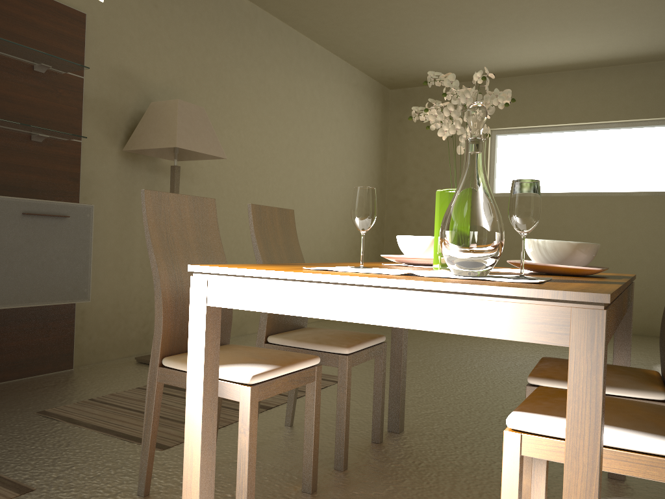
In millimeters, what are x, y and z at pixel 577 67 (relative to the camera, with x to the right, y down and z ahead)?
(2791, -2079, 6574)

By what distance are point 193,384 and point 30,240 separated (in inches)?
78.2

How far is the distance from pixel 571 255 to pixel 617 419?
59 cm

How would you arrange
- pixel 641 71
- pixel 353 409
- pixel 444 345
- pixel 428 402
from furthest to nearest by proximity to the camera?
1. pixel 641 71
2. pixel 444 345
3. pixel 428 402
4. pixel 353 409

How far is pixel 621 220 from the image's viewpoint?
642 centimetres

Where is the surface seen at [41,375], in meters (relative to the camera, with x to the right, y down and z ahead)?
(-1.75, 0.76, 3.47)

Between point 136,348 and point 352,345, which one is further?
point 136,348

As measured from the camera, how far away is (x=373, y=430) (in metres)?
2.52

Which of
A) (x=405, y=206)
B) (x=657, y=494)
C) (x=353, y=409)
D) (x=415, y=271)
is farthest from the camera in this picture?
(x=405, y=206)

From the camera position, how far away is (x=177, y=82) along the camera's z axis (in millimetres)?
4406

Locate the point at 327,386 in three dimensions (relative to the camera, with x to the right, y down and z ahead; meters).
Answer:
(-0.03, 0.83, 3.48)

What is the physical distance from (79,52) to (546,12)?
3.90m

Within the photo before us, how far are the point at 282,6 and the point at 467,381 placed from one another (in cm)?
364

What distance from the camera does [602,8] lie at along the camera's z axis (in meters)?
4.99

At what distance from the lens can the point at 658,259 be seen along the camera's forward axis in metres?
6.24

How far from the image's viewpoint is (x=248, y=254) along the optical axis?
5249 millimetres

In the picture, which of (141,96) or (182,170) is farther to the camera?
(182,170)

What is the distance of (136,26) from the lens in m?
4.05

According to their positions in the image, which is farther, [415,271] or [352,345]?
[352,345]

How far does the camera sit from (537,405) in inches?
56.3

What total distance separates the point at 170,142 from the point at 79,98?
62 cm

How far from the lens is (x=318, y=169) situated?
6.27 meters

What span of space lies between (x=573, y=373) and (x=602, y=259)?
6.06m
